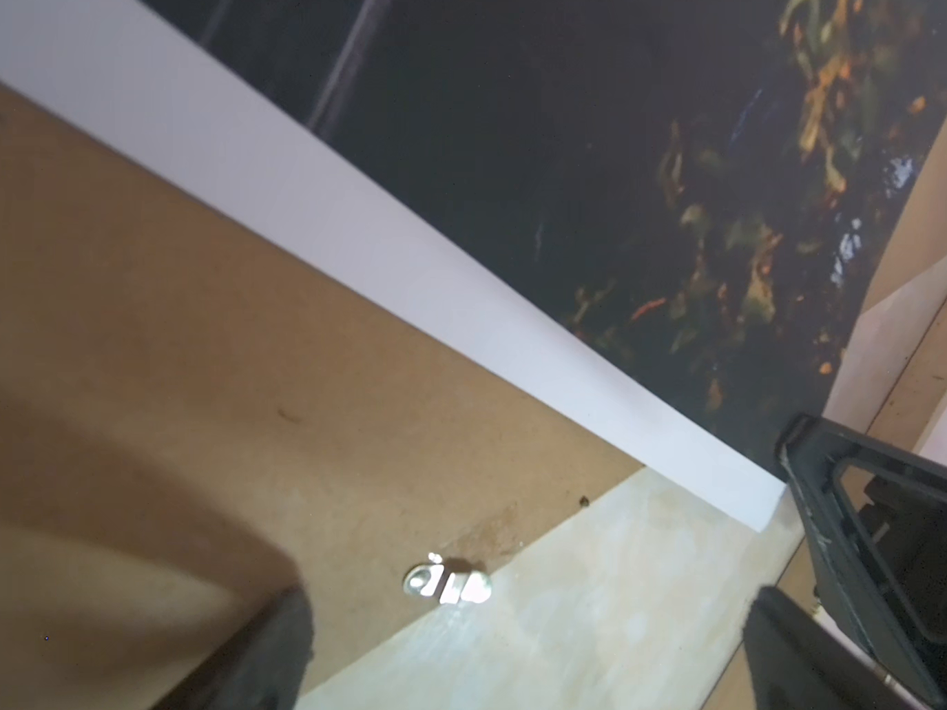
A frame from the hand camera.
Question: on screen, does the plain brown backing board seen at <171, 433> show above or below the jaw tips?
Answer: Above.

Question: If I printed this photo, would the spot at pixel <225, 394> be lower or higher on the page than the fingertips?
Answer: Higher.

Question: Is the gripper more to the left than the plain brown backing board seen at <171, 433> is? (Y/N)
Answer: N.

